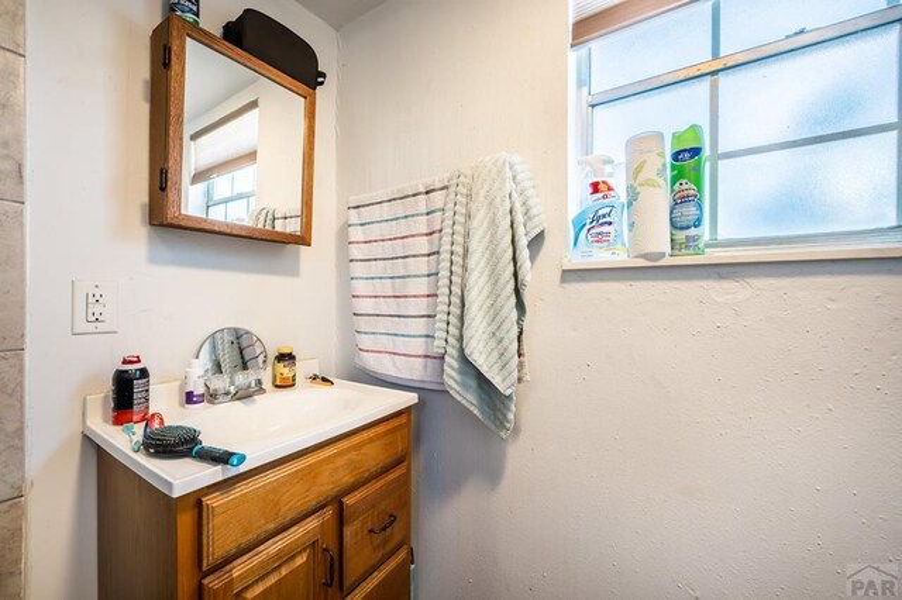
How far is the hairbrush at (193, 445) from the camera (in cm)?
62.2
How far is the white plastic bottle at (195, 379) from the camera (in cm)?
90.3
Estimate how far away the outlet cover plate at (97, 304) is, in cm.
80.9
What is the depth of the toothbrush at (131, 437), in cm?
71.4
